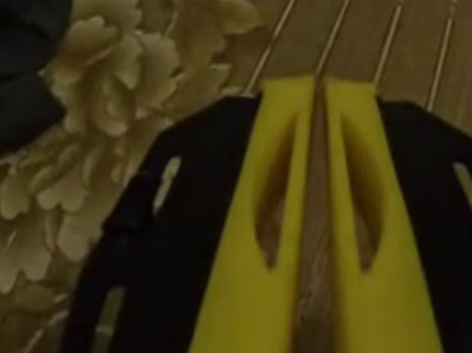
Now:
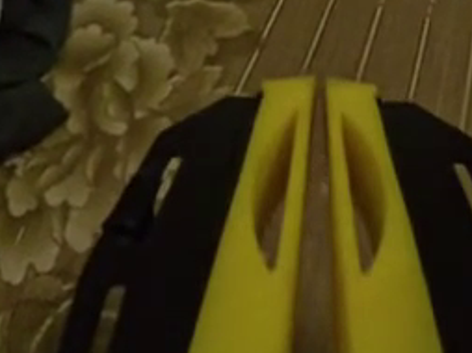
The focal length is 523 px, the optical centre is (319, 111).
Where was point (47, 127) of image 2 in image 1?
[43, 124]
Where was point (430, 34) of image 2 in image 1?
[452, 36]
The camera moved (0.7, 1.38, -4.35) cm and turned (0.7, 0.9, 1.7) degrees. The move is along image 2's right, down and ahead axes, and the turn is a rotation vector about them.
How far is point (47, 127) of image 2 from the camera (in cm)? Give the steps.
Same point in image 1: (43, 124)
Lens distortion: too large to triangulate
Depth by eye ≈ 63.6 cm
